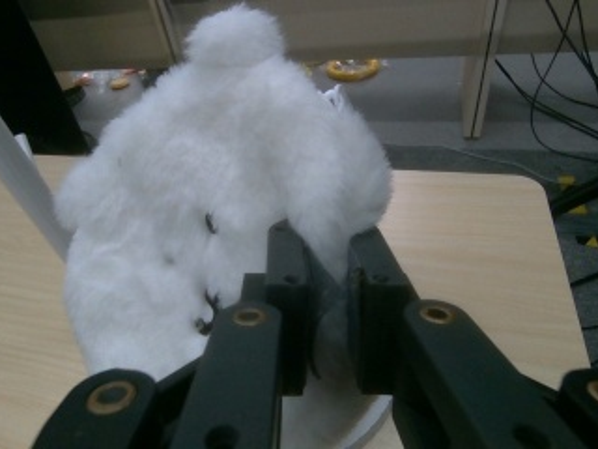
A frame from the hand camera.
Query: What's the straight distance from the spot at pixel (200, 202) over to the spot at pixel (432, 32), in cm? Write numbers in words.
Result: one hundred fifty-four centimetres
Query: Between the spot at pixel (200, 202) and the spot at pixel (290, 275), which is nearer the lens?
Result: the spot at pixel (290, 275)
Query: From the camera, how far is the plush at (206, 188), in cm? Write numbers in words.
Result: thirteen centimetres
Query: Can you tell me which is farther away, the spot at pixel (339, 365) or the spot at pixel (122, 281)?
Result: the spot at pixel (122, 281)
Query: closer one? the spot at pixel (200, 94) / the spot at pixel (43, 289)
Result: the spot at pixel (200, 94)
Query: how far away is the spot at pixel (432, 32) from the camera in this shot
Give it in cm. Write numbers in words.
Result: one hundred forty-three centimetres
